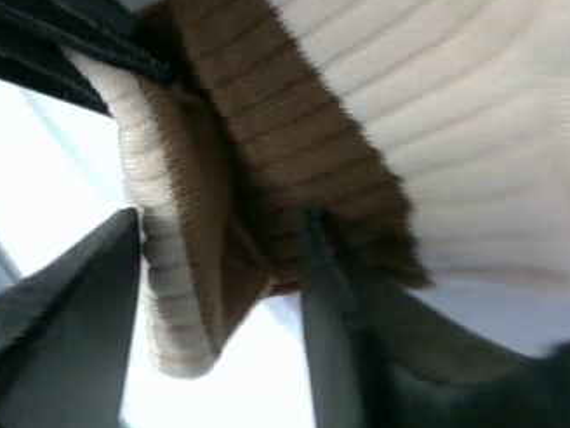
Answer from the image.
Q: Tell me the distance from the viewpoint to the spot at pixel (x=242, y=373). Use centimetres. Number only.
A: 22.2
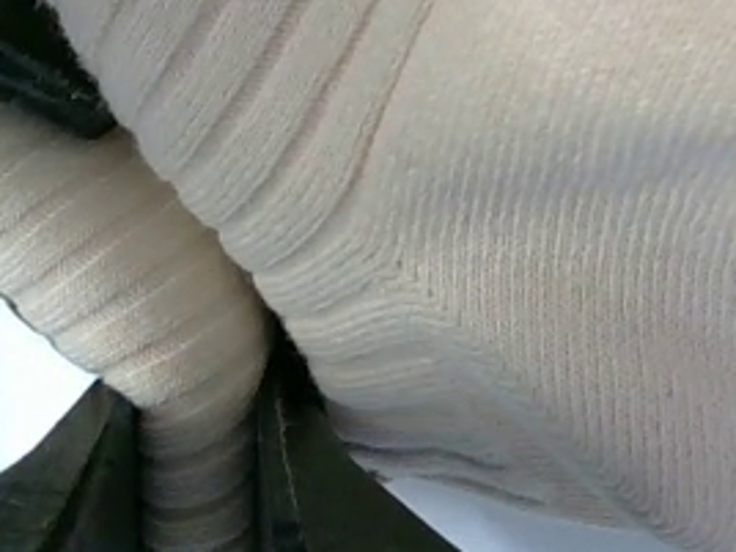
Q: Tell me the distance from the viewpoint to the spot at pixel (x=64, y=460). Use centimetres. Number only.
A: 10.3
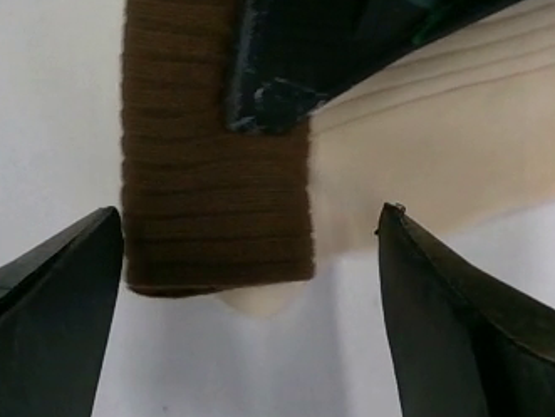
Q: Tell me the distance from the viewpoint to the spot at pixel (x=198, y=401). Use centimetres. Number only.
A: 21.4
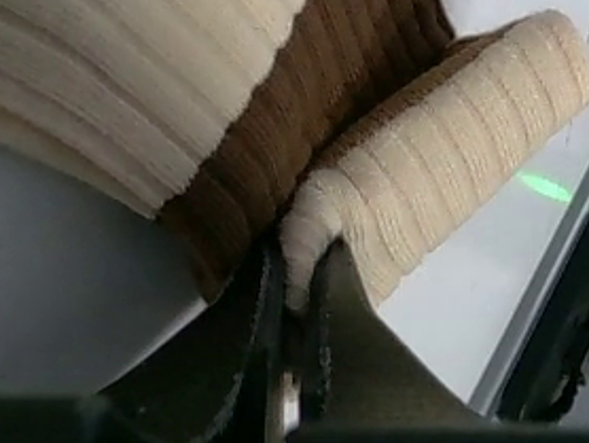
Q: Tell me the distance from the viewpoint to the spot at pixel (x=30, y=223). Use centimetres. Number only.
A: 11.2
